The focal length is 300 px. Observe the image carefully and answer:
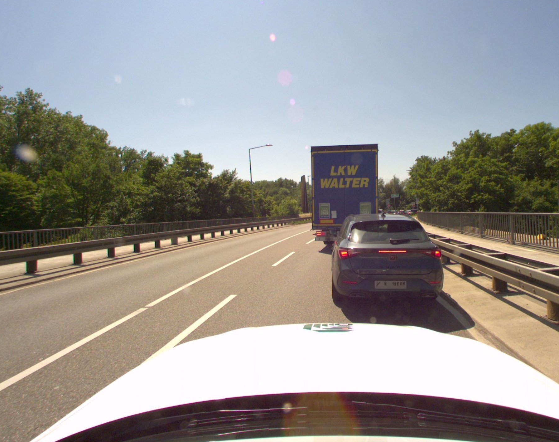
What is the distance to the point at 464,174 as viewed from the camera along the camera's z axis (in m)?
43.5

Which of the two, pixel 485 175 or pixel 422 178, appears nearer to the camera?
pixel 485 175

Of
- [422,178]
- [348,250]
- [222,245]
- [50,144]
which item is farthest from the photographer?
[50,144]

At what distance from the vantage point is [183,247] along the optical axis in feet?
47.2

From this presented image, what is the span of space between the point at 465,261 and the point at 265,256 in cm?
669

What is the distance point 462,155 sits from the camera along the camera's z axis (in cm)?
5591

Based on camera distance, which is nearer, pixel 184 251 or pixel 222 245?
pixel 184 251

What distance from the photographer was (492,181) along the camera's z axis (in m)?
43.9

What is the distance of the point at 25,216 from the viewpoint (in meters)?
41.3

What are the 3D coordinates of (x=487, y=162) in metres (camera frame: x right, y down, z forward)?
(33.54, -9.23, 43.93)

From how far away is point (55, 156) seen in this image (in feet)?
167

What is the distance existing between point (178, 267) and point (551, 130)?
69680mm

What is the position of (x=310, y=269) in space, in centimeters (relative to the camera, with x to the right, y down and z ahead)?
(87, 124, 783)

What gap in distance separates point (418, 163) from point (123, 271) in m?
57.1

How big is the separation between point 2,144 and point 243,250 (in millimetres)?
60737

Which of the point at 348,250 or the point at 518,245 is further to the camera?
the point at 518,245

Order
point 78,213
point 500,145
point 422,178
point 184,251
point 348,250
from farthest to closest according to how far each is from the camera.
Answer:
point 500,145
point 422,178
point 78,213
point 184,251
point 348,250

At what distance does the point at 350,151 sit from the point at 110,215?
3479 centimetres

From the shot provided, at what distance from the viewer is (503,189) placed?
37428 mm

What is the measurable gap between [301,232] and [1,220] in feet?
113

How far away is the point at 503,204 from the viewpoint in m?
42.9

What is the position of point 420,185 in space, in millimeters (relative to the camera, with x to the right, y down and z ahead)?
(24579, -6095, 49057)

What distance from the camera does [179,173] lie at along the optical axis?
102ft
